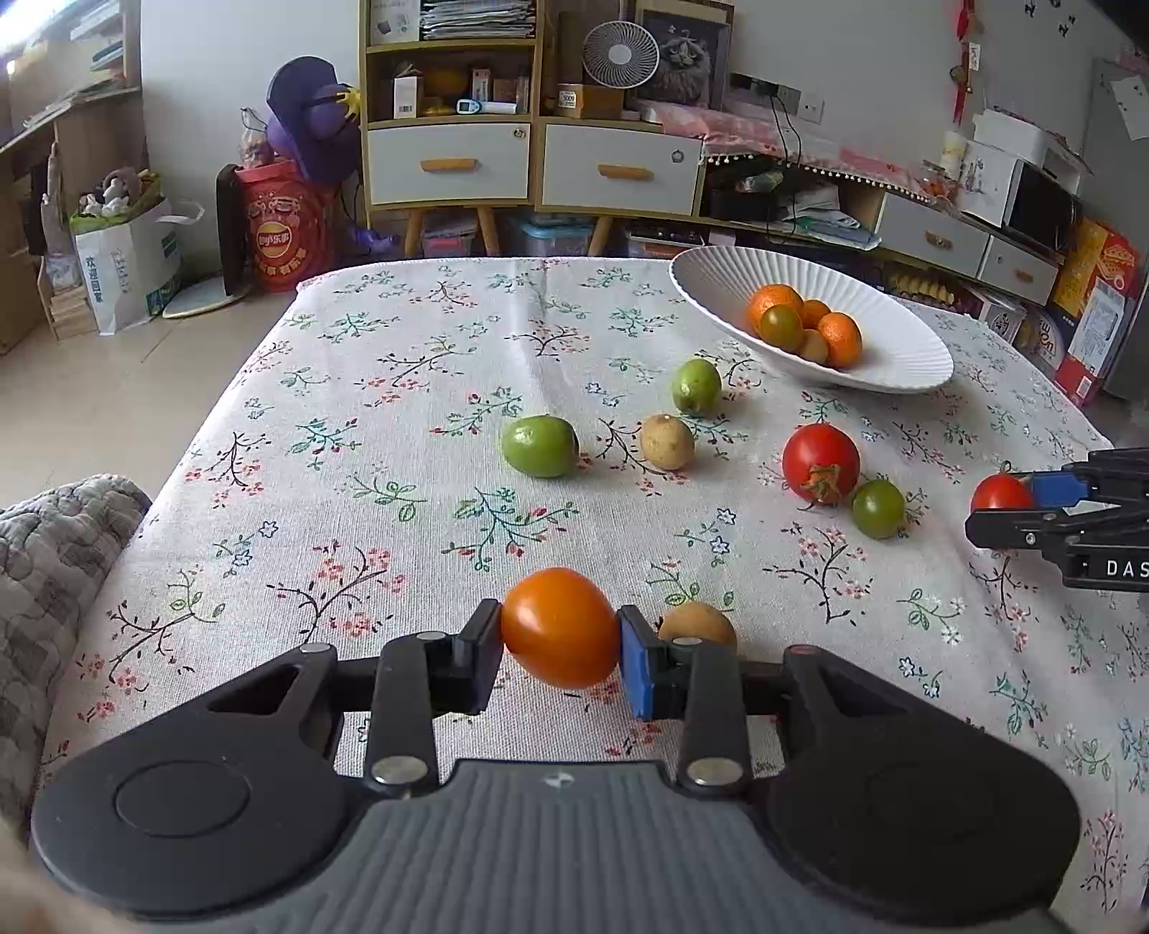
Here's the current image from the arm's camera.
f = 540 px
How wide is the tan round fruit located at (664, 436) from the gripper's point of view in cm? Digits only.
2.5
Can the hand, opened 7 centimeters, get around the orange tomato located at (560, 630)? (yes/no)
Yes
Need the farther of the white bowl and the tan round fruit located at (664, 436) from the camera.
white bowl
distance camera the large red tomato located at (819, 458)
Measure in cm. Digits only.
21.9
